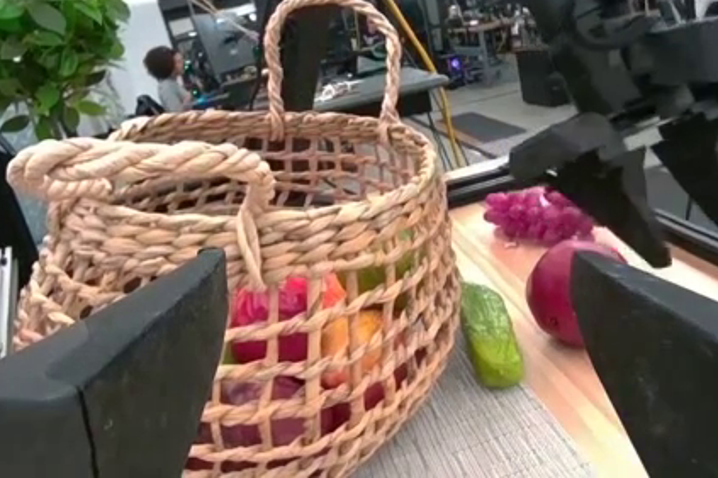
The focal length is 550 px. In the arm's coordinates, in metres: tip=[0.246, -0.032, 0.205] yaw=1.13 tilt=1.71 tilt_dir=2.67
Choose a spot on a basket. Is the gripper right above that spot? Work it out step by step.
Basket: pixel (301, 244)
Spot straight below the gripper: below the image
Gap right in the image ≈ -0.046 m
Gap up in the image ≈ 0.133 m
Image right, in the arm's axes = (cos(yaw), sin(yaw)) = (cos(1.13), sin(1.13)) = (0.427, 0.904)
Image up, in the arm's axes = (-sin(yaw), cos(yaw)) = (-0.904, 0.427)
Move = gap right · image right + gap up · image up = -0.046 · (0.427, 0.904) + 0.133 · (-0.904, 0.427) = (-0.140, 0.015) m
Target = tip + move = (0.246, -0.032) + (-0.140, 0.015) = (0.106, -0.017) m
Distance to move = √((-0.140)² + 0.015²) = 0.141 m
Lined up (within 0.02 m)? 0.141 ≥ 0.02, so no
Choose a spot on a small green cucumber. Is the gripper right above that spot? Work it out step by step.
Small green cucumber: pixel (493, 334)
Spot straight below the gripper: below the image
Gap right in the image ≈ 0.051 m
Gap up in the image ≈ 0.266 m
Image right, in the arm's axes = (cos(yaw), sin(yaw)) = (cos(1.13), sin(1.13)) = (0.427, 0.904)
Image up, in the arm's axes = (-sin(yaw), cos(yaw)) = (-0.904, 0.427)
Move = gap right · image right + gap up · image up = 0.051 · (0.427, 0.904) + 0.266 · (-0.904, 0.427) = (-0.219, 0.160) m
Target = tip + move = (0.246, -0.032) + (-0.219, 0.160) = (0.027, 0.128) m
Distance to move = √((-0.219)² + 0.160²) = 0.271 m
Lined up (within 0.02 m)? 0.271 ≥ 0.02, so no
